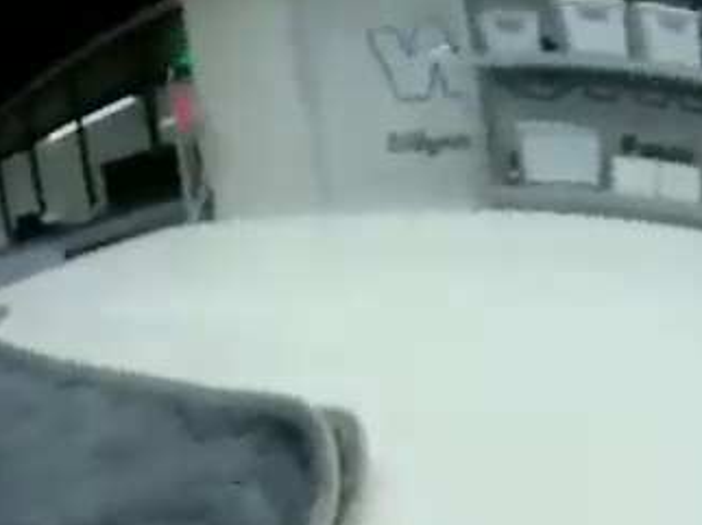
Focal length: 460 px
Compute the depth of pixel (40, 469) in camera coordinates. around 0.14 metres
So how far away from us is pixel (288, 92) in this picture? around 2.49 metres
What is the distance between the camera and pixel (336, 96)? around 2.56 metres
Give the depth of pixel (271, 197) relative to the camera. around 2.70 metres
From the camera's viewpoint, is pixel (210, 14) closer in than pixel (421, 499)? no
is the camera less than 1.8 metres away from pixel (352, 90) no
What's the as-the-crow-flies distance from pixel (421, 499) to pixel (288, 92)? around 2.59 metres
